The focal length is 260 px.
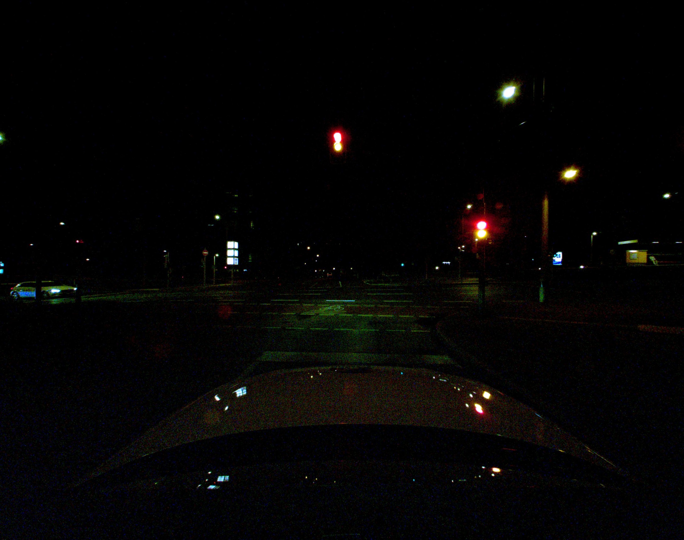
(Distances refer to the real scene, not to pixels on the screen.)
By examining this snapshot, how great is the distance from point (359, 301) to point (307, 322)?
591 centimetres

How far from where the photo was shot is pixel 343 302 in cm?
1260

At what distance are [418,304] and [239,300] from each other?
918 cm

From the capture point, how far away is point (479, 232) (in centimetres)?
848

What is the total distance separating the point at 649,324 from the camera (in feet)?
20.1

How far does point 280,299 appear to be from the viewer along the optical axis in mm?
14060

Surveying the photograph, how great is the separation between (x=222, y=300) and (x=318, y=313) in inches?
281

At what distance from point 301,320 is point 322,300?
5.24m

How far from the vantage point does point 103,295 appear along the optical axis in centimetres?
2248

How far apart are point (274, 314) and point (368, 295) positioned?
776 cm

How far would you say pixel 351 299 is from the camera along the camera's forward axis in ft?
44.6

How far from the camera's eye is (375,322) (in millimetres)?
7789

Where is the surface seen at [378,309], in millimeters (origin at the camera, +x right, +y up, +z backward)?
(1289, -1628, -10313)

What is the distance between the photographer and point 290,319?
26.7ft

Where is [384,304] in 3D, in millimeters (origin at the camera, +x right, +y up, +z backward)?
(1765, -1641, -11896)

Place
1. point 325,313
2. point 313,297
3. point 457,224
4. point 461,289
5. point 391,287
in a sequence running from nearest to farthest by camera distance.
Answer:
point 325,313 → point 313,297 → point 461,289 → point 391,287 → point 457,224

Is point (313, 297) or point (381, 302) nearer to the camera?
point (381, 302)

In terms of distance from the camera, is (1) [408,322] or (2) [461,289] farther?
(2) [461,289]

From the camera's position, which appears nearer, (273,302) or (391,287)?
(273,302)

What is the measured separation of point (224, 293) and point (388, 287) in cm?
1302

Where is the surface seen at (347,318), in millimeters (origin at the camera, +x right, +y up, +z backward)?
(17, -1611, -8389)

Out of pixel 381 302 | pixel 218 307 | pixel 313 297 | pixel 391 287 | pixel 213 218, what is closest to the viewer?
pixel 218 307

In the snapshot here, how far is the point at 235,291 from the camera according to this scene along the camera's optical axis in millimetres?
21030
